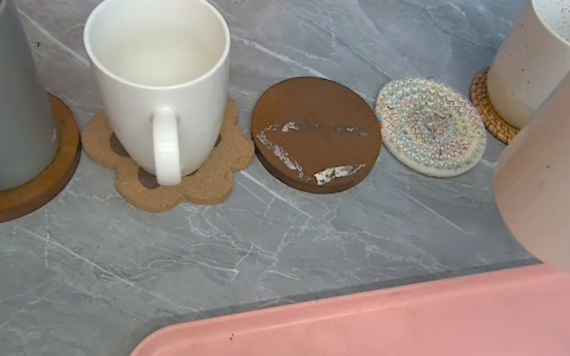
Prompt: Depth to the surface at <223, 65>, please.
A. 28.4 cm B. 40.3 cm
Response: A. 28.4 cm

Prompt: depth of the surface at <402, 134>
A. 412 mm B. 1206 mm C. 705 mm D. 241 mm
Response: A. 412 mm

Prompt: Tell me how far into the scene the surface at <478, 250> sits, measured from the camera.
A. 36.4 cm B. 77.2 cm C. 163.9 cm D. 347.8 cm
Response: A. 36.4 cm

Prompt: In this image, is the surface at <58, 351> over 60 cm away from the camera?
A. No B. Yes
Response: A. No

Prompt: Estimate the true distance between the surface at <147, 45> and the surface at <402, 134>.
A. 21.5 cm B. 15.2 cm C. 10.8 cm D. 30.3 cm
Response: A. 21.5 cm

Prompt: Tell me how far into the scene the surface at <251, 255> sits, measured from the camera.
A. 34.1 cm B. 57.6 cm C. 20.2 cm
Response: A. 34.1 cm

